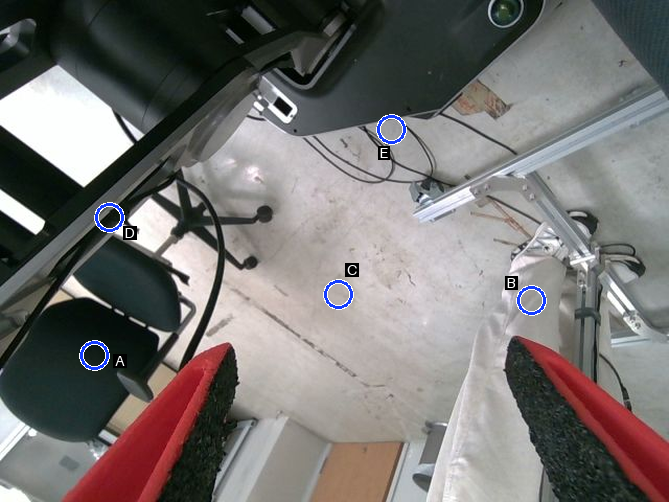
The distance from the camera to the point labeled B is 2.9 feet.
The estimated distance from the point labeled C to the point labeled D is 5.7 feet.
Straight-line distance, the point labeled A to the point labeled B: 4.8 feet.
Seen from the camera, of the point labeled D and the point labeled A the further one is the point labeled A.
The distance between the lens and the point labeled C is 6.6 feet.
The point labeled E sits 4.0 feet from the camera.
